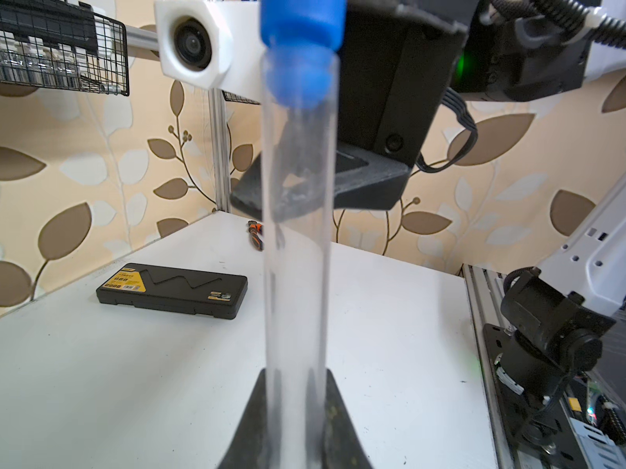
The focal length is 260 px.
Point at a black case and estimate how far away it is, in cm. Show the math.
Location: (152, 287)
Opposite edges: (105, 282), (243, 298)
Apparent size = √((243 − 105)² + (298 − 282)²) = 139 px
Physical size ≈ 24.8 cm
Depth = focal length × physical size ÷ apparent size = 260 × 24.8 ÷ 139 = 46.4 cm
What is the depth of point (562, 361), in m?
0.304
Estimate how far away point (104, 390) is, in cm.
32.8
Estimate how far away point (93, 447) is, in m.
0.274
